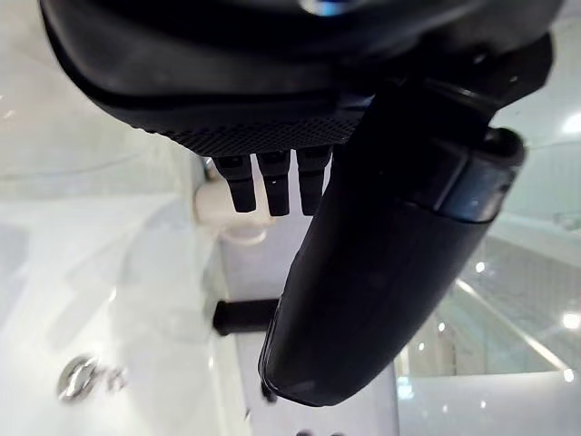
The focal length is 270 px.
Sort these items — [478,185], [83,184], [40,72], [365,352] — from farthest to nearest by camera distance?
[83,184], [40,72], [365,352], [478,185]

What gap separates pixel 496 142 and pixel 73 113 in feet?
1.076

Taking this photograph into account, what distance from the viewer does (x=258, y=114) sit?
2.62 inches

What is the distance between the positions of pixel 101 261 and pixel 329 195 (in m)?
0.319

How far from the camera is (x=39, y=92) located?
219 millimetres

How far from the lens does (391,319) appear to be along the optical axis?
2.68 inches

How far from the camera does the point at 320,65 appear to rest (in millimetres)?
52

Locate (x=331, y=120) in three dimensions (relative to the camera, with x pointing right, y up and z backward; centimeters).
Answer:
(0.8, 2.9, -7.2)

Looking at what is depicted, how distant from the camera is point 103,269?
0.294 m

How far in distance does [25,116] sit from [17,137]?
0.059 feet

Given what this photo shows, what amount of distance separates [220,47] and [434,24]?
3.5cm

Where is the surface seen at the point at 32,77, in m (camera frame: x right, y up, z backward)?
(-0.213, 0.120, -0.210)

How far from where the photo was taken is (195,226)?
455 millimetres

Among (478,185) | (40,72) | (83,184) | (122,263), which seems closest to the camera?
(478,185)

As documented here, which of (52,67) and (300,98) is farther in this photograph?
(52,67)

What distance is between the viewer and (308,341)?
0.258ft

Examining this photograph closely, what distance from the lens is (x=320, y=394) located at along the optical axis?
90 mm

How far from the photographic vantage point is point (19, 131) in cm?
21.4

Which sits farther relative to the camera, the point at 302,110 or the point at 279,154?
the point at 279,154

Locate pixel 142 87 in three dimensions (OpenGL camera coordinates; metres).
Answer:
(-0.032, 0.029, -0.055)

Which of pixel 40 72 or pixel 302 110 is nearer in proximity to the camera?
pixel 302 110
